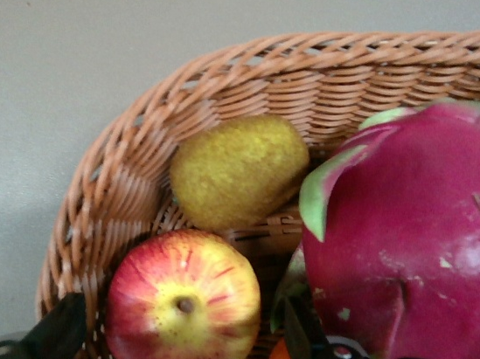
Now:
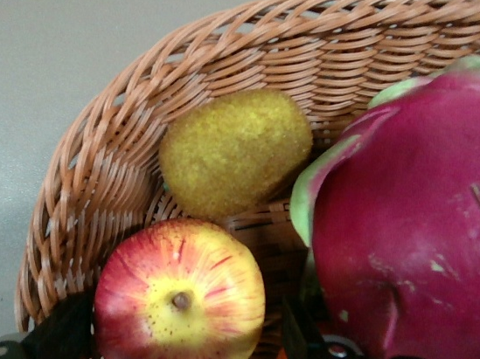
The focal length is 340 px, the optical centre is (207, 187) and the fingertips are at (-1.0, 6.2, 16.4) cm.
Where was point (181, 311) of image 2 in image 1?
[185, 314]
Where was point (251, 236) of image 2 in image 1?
[249, 247]
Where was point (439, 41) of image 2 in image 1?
[424, 78]
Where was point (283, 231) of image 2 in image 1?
[279, 242]
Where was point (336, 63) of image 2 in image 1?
[332, 93]
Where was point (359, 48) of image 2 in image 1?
[354, 82]
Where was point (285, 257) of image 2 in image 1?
[280, 267]
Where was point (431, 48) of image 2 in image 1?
[418, 84]
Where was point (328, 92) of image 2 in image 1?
[324, 117]
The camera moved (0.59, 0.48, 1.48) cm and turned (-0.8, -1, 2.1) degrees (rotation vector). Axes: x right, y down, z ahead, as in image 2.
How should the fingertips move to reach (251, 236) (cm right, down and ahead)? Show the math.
Match in image 1: (249, 247)
Lens distortion: small
Without the rotation = (249, 247) rotated by (0.8, 1, -2.1) degrees = (257, 241)
Shift in x = 257 − 251 = 6 px, too small to triangulate
Depth by eye ≈ 18.6 cm
Right of the camera = (x − centre x) × depth ÷ focal length = (251 − 207) × 18.6 ÷ 340 = 2.4 cm
Down from the camera = (y − centre y) × depth ÷ focal length = (236 − 187) × 18.6 ÷ 340 = 2.7 cm
Offset = (right, down, depth) − fingertips = (2.4, 2.7, 18.6) − (-1.0, 6.2, 16.4) = (3.4, -3.5, 2.2) cm
Would closing now pinch that exact spot? no
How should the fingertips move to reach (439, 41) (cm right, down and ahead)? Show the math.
Match in image 1: (424, 78)
Lens distortion: small
Without the rotation = (424, 78) rotated by (0.8, 1, -2.1) degrees = (429, 63)
Shift in y = 63 − 41 = 22 px
Pixels from centre = 63 − 187 = -124 px
Depth = (focal length × move down − pixels from centre × move ahead) ÷ shift = (340 × 0.48 − (-124) × 1.48) ÷ 22 = (163.2 − (-183.52)) ÷ 22 = 346.72 ÷ 22 = 15.8 cm
Right of the camera ≈ 10.9 cm
Down from the camera ≈ -6.9 cm
Offset = (right, down, depth) − fingertips = (10.9, -6.9, 15.8) − (-1.0, 6.2, 16.4) = (11.9, -13.1, -0.6) cm
Would closing now pinch that exact spot? no
